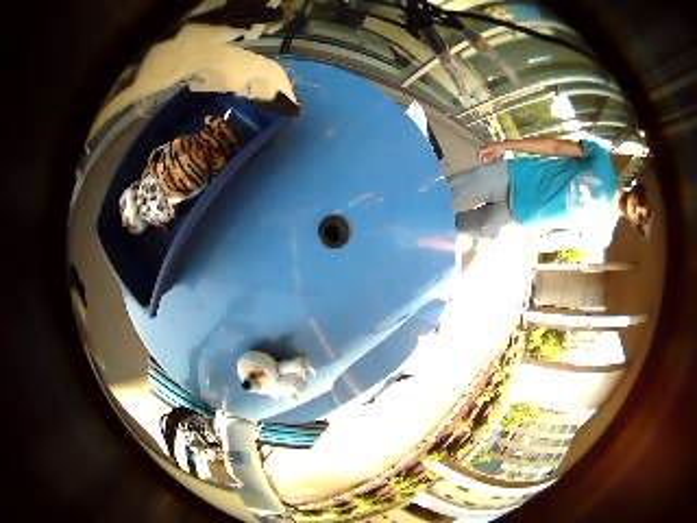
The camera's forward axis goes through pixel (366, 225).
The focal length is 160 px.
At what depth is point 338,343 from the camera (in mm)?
347

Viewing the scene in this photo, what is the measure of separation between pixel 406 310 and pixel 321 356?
0.271 metres

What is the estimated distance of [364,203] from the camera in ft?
1.287

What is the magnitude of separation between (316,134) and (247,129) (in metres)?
0.156

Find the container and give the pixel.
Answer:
[136, 266]

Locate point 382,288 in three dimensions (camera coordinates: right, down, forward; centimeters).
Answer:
(4.7, 12.2, 41.4)

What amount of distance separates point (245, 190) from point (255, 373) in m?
0.335

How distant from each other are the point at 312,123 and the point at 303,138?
0.171 feet

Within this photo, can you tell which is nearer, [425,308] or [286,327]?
[286,327]

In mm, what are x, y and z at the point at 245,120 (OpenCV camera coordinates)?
(-246, -250, 239)

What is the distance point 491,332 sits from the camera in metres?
2.786

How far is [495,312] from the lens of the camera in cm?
293.0

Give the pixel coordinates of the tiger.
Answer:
[192,157]

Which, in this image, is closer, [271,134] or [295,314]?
[271,134]

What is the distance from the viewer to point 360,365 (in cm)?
37.7

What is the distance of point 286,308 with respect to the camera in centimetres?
29.2

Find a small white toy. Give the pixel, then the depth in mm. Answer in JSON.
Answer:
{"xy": [273, 371], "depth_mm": 211}

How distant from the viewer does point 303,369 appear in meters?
0.235

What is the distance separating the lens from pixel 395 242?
17.32 inches

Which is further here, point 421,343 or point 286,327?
point 421,343
